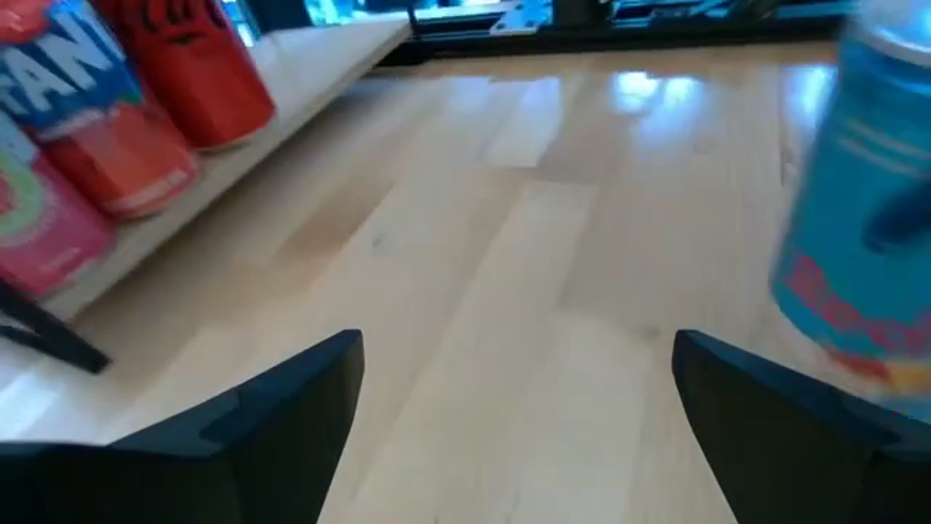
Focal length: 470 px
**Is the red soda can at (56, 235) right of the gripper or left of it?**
left

